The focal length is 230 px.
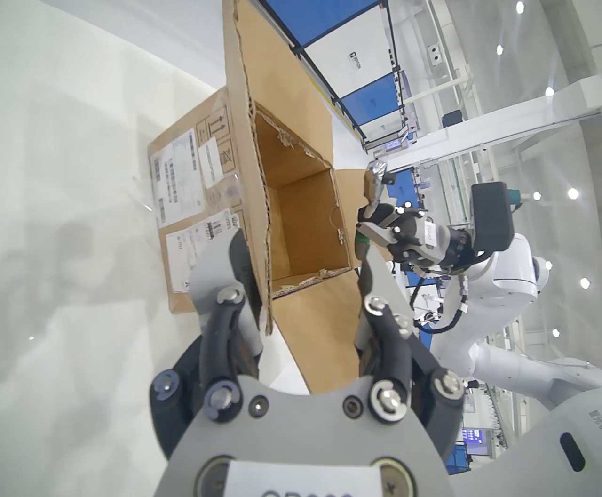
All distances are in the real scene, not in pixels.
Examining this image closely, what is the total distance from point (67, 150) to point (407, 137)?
7576mm

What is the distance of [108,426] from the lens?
207mm

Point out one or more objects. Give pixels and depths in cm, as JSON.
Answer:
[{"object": "box", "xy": [302, 212], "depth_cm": 53.7}]

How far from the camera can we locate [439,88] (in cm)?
584.6

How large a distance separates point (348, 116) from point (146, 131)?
5180 millimetres

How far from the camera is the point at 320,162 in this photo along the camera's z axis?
1.519 ft

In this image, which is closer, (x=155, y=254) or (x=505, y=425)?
(x=155, y=254)

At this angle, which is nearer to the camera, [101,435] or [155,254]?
[101,435]

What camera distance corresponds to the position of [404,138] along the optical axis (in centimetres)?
603.6

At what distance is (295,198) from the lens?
21.42 inches

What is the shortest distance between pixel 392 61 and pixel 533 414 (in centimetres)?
955.1

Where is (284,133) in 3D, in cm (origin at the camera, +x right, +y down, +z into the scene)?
(-3.4, -17.9, 34.5)

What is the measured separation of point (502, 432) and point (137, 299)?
877.1 cm

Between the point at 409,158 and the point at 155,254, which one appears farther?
the point at 409,158

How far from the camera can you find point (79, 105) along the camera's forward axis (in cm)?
23.3

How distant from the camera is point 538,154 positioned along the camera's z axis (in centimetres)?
564.3

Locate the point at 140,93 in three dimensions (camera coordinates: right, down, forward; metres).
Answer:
(-0.235, -0.219, 0.299)

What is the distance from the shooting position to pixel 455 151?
6038 mm
